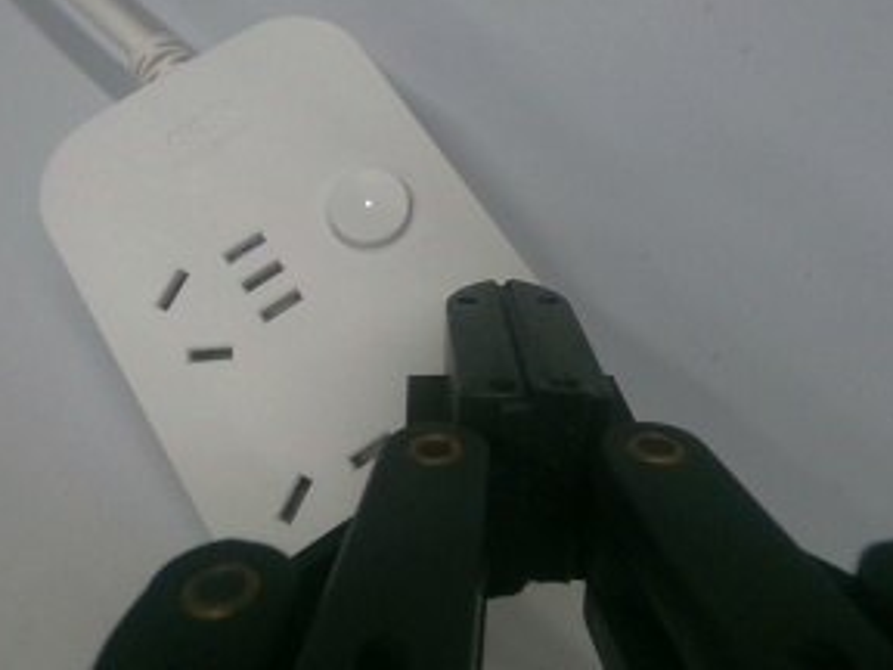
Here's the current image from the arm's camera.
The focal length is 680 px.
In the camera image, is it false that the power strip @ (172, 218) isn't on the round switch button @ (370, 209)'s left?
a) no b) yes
b)
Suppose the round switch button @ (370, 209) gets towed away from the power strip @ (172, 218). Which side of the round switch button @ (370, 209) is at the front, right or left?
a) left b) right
b)
